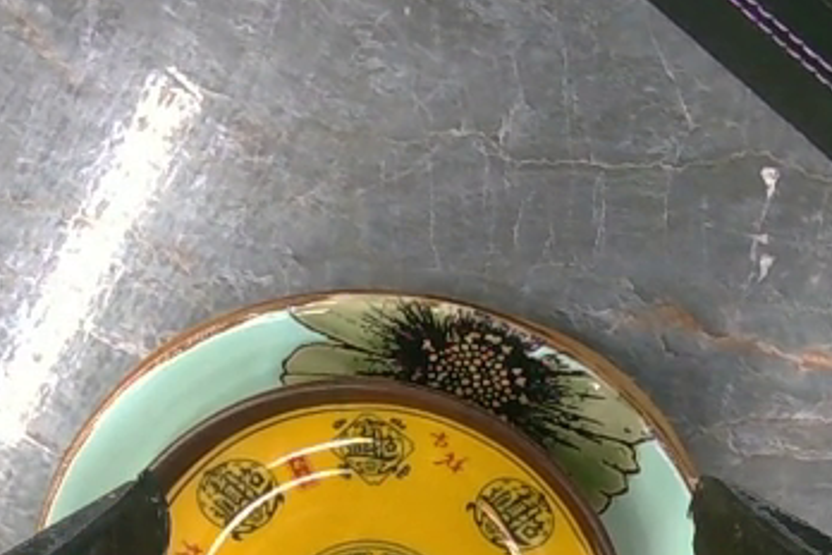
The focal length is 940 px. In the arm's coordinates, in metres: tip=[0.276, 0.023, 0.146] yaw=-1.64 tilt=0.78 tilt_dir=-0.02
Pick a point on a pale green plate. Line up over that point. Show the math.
Pale green plate: at (553, 388)
Going straight down, the gripper lands at: (449, 420)
Offset right in the picture: about 0.028 m
Offset up in the picture: about 0.008 m
Picture right, in the arm's axes = (cos(yaw), sin(yaw)) = (cos(-1.64), sin(-1.64)) = (-0.069, -0.998)
Picture up, in the arm's axes = (-sin(yaw), cos(yaw)) = (0.998, -0.069)
Move = offset right * picture right + offset up * picture up = 0.028 * (-0.069, -0.998) + 0.008 * (0.998, -0.069) = (0.006, -0.028) m
Goal = tip + move = (0.276, 0.023) + (0.006, -0.028) = (0.282, -0.005) m
Distance to move = sqrt(0.006^2 + (-0.028)^2) = 0.029 m
Lined up before the move (within 0.02 m)? 0.029 >= 0.02, so no
